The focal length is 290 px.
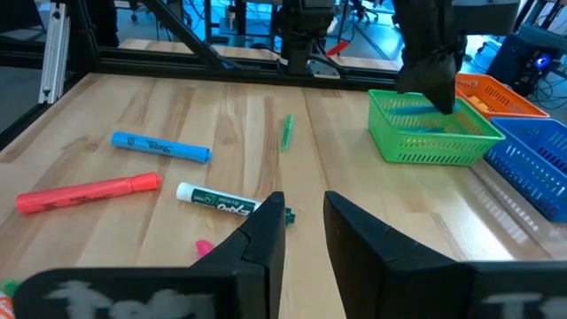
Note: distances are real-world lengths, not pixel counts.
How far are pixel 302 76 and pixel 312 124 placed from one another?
0.132 m

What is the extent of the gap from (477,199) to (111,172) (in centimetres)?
42.6

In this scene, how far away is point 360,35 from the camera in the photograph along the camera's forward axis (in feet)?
11.742

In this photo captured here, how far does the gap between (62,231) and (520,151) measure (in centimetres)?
50.5

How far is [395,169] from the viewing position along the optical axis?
0.375m

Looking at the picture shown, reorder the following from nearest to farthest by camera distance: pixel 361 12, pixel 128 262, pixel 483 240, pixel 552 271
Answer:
pixel 552 271 < pixel 128 262 < pixel 483 240 < pixel 361 12

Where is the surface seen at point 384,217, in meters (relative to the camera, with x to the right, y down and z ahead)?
(0.110, 0.065, 0.308)

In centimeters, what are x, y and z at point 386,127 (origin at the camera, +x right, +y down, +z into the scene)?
(13.4, -3.8, 37.0)

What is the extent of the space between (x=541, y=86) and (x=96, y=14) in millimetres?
3776

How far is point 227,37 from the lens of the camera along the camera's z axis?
8.758ft

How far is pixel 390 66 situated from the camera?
2.107 feet

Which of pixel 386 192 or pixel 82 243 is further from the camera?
pixel 386 192

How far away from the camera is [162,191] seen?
0.986 ft

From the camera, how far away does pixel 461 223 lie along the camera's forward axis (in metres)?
0.314

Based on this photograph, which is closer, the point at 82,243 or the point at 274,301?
the point at 274,301

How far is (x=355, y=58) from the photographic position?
2.172 feet

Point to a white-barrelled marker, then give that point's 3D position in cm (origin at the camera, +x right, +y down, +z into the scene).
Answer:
(214, 204), at (-6.6, 4.6, 28.3)

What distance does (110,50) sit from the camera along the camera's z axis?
50.5cm
